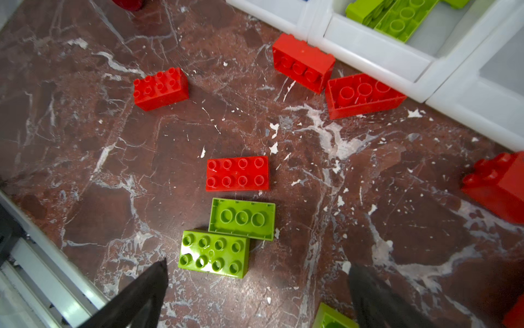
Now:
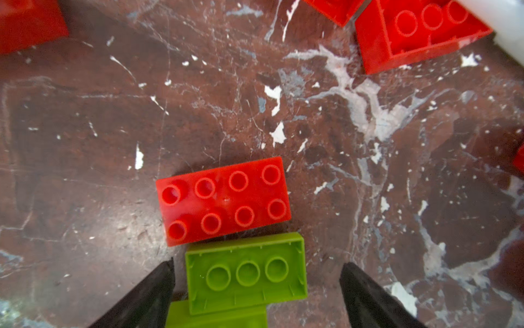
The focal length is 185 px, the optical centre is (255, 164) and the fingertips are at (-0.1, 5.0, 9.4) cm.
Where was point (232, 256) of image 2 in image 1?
[235, 205]
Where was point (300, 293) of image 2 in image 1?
[268, 237]
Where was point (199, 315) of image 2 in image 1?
[212, 232]
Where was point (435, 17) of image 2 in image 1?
[366, 89]
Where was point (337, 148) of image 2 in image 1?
[309, 160]
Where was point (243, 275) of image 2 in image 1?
[240, 217]
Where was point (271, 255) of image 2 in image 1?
[256, 210]
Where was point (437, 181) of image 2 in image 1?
[385, 192]
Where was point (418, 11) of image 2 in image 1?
[355, 87]
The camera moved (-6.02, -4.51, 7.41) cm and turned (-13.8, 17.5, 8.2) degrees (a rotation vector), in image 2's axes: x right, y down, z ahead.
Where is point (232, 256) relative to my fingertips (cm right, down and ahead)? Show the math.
Match in image 1: (235, 205)
Lens distortion: small
Without the rotation = (235, 205) rotated by (13.8, -17.5, -8.2) degrees = (179, 168)
Parallax in y = 168 − 256 = -88 px
Pixels from centre = 168 − 164 = 4 px
Depth = (focal length × move down − pixels from centre × move ahead) / parallax = (185 × (-4.51) − 4 × 7.41) / (-88) = (-834.35 − 29.64) / (-88) = -863.99 / (-88) = 9.8 cm
Right of the camera ≈ -1.2 cm
Down from the camera ≈ 4.6 cm
Offset = (right, down, depth) − fingertips = (-1.2, 4.6, 9.8) − (-0.1, 5.0, 9.4) = (-1.1, -0.4, 0.4) cm
Is that point where the fingertips would close? maybe
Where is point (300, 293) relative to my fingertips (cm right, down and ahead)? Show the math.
Match in image 1: (268, 237)
Lens distortion: small
Without the rotation = (268, 237) rotated by (13.8, -17.5, -8.2) degrees = (218, 191)
Parallax in y = 191 − 293 = -102 px
Pixels from centre = 191 − 164 = 27 px
Depth = (focal length × move down − pixels from centre × move ahead) / parallax = (185 × (-4.51) − 27 × 7.41) / (-102) = (-834.35 − 200.07) / (-102) = -1034.42 / (-102) = 10.1 cm
Right of the camera ≈ 2.5 cm
Down from the camera ≈ 6.6 cm
Offset = (right, down, depth) − fingertips = (2.5, 6.6, 10.1) − (-0.1, 5.0, 9.4) = (2.6, 1.6, 0.7) cm
Is that point where the fingertips would close? maybe
